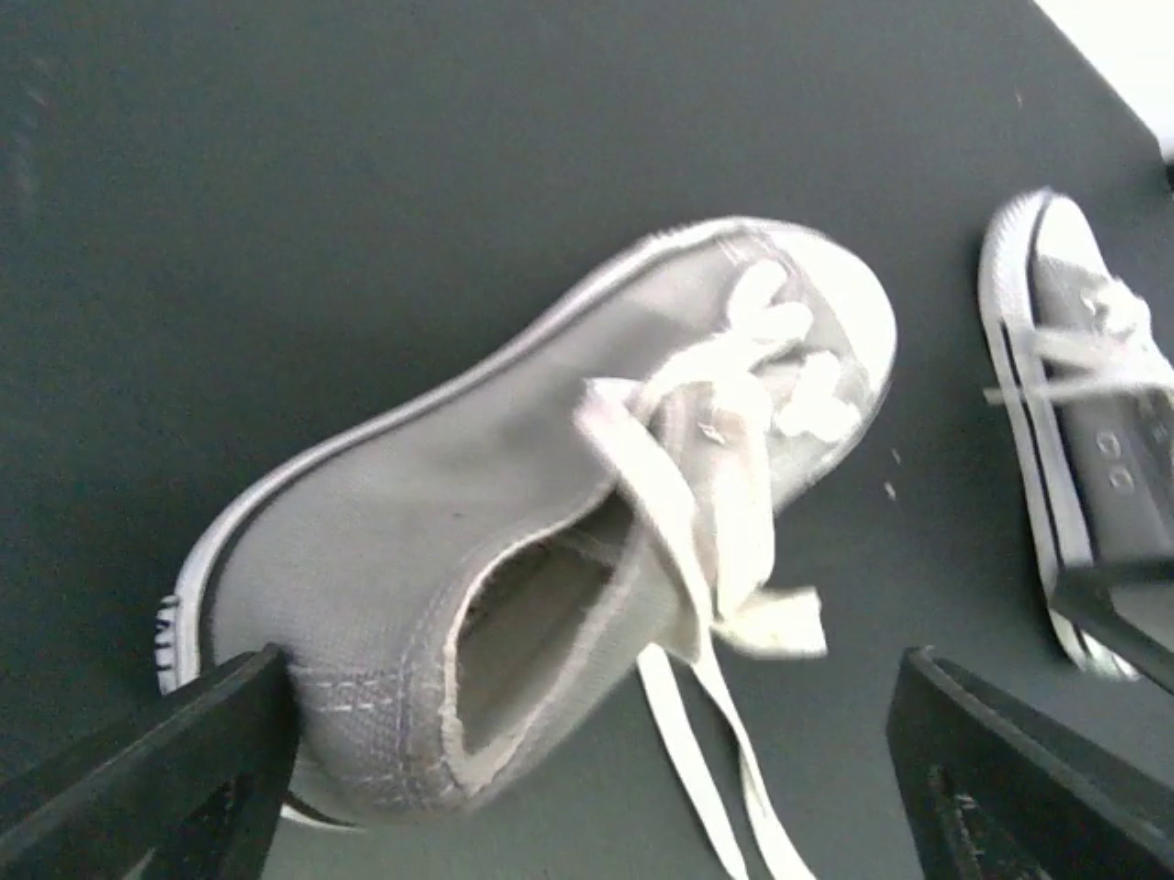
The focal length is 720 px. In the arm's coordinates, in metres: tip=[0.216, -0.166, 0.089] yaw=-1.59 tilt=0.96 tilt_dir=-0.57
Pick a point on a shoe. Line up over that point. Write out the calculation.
Shoe: at (1086, 380)
Going straight down, the gripper lands at: (373, 689)
Gap right in the picture ≈ 0.303 m
Gap up in the picture ≈ 0.136 m
Picture right, in the arm's axes = (cos(yaw), sin(yaw)) = (cos(-1.59), sin(-1.59)) = (-0.019, -1.000)
Picture up, in the arm's axes = (-sin(yaw), cos(yaw)) = (1.000, -0.019)
Move = gap right × picture right + gap up × picture up = 0.303 × (-0.019, -1.000) + 0.136 × (1.000, -0.019) = (0.130, -0.306) m
Target = tip + move = (0.216, -0.166) + (0.130, -0.306) = (0.346, -0.472) m
Distance to move = √(0.130² + (-0.306)²) = 0.332 m
Lined up already (within 0.02 m)? 0.332 ≥ 0.02, so no
